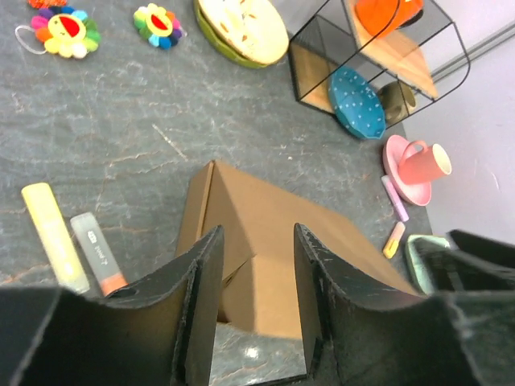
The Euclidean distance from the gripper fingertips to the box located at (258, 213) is 19.8 centimeters.
